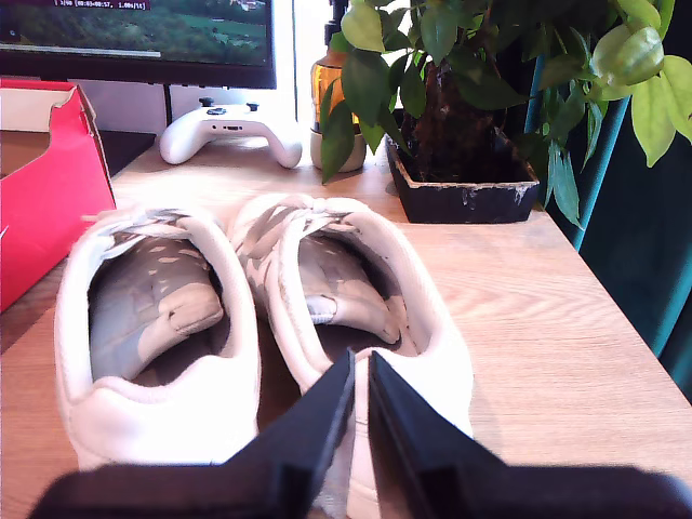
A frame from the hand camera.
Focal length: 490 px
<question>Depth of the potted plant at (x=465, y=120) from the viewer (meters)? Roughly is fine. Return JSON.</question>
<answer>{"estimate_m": 0.47}</answer>
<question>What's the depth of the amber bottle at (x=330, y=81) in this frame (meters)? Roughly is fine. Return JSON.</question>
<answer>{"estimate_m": 0.49}</answer>
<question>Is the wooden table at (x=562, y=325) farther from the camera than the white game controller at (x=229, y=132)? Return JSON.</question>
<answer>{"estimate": false}</answer>
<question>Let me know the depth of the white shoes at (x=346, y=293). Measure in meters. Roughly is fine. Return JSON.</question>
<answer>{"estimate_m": 0.27}</answer>
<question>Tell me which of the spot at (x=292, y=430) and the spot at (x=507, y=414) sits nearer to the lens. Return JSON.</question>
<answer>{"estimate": "spot at (x=292, y=430)"}</answer>
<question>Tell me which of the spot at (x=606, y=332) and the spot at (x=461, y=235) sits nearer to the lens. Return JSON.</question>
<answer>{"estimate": "spot at (x=606, y=332)"}</answer>
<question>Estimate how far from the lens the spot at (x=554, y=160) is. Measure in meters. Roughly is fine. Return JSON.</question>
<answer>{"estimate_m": 0.46}</answer>
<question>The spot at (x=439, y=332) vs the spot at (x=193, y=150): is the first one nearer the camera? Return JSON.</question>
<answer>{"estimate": true}</answer>
